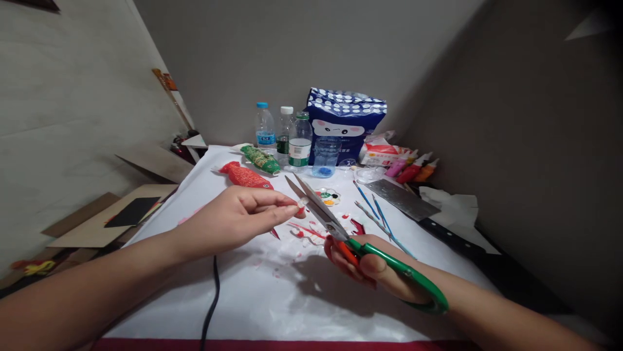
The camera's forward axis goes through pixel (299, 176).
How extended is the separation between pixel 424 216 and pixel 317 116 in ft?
1.355

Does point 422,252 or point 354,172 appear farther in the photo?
point 354,172

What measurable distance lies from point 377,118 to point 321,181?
268 millimetres

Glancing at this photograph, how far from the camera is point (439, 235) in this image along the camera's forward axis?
30.9 centimetres

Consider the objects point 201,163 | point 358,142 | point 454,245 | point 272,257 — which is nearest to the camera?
point 272,257

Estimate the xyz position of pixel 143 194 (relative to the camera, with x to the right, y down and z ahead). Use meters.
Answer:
(-1.446, 0.226, 1.413)

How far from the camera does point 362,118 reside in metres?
0.393

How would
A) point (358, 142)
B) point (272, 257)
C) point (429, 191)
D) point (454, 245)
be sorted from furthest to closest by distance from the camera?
point (358, 142) > point (429, 191) > point (454, 245) > point (272, 257)

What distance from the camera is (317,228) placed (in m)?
0.317

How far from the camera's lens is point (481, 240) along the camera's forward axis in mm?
299

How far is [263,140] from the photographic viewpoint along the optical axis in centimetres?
53.0

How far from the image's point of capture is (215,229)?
0.119 m

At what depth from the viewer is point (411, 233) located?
0.316 metres

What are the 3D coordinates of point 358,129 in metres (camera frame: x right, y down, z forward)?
(0.163, -0.174, 0.422)

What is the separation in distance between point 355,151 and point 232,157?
0.435 meters

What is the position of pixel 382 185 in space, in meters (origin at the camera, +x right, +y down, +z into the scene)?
(0.248, 0.036, 0.454)

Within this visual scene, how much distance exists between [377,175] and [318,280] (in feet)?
1.368

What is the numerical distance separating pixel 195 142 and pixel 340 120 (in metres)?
1.759

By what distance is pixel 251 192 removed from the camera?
14.8 centimetres

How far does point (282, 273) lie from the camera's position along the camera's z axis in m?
0.241

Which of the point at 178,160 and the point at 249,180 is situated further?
the point at 178,160

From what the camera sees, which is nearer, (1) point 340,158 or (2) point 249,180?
(2) point 249,180

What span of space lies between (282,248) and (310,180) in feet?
0.834
